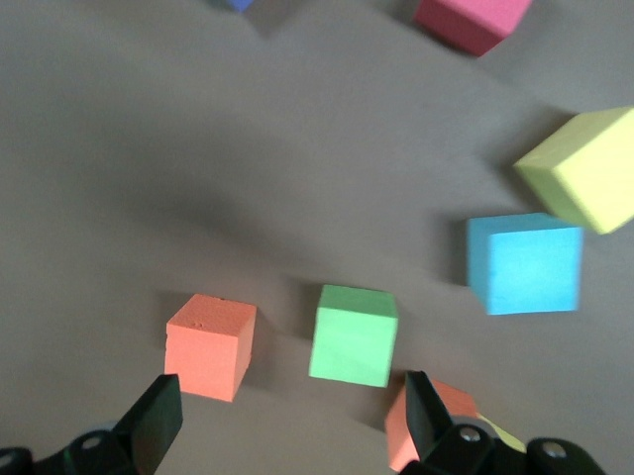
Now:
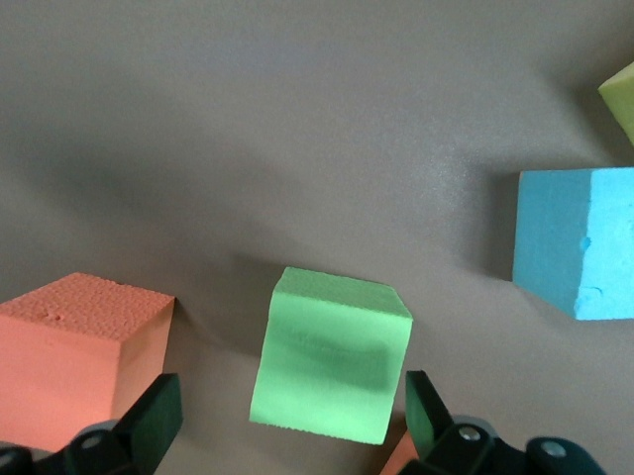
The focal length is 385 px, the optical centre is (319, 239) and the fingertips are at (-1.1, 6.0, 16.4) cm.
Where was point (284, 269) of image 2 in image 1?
[323, 287]
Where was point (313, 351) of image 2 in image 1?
[343, 338]
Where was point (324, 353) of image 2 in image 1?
[349, 339]
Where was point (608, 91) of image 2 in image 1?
[518, 168]
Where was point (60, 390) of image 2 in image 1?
[207, 364]
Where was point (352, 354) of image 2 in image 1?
[365, 339]
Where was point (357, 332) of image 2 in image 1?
[367, 327]
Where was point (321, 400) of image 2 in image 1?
[349, 364]
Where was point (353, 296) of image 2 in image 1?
[365, 305]
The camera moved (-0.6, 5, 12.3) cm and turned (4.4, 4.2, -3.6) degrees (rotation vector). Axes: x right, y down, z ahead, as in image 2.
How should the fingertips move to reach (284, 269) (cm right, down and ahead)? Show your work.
In image 1: (323, 287)
Lens distortion: small
Without the rotation = (323, 287) rotated by (-4.4, -4.2, 3.6) degrees = (291, 317)
Disparity in y = 317 - 269 = 48 px
Pixels from centre = 317 - 239 = 78 px
Depth = (focal length * move down - pixels from centre * move ahead) / disparity = (385 * 5 - 78 * 12.3) / 48 = (1925 - 959.4) / 48 = 965.6 / 48 = 20.1 cm
Right of the camera = (x - centre x) * depth / focal length = (284 - 319) * 20.1 / 385 = -1.8 cm
Down from the camera = (y - centre y) * depth / focal length = (269 - 239) * 20.1 / 385 = 1.6 cm
Offset = (right, down, depth) - fingertips = (-1.8, 1.6, 20.1) - (-1.1, 6.0, 16.4) = (-0.7, -4.4, 3.7) cm
If I closed now, would that point be between the fingertips? no
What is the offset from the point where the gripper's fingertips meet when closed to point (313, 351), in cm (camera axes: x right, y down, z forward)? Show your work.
In image 1: (343, 338)
Lens distortion: small
Without the rotation = (343, 338) rotated by (-4.4, -4.2, 3.6) degrees = (308, 371)
Disparity in y = 371 - 351 = 20 px
Pixels from centre = 371 - 239 = 132 px
Depth = (focal length * move down - pixels from centre * move ahead) / disparity = (385 * 5 - 132 * 12.3) / 20 = (1925 - 1623.6) / 20 = 301.4 / 20 = 15.1 cm
Right of the camera = (x - centre x) * depth / focal length = (313 - 319) * 15.1 / 385 = -0.2 cm
Down from the camera = (y - centre y) * depth / focal length = (351 - 239) * 15.1 / 385 = 4.4 cm
Offset = (right, down, depth) - fingertips = (-0.2, 4.4, 15.1) - (-1.1, 6.0, 16.4) = (0.9, -1.6, -1.3) cm
If I closed now, would that point be between the fingertips? maybe
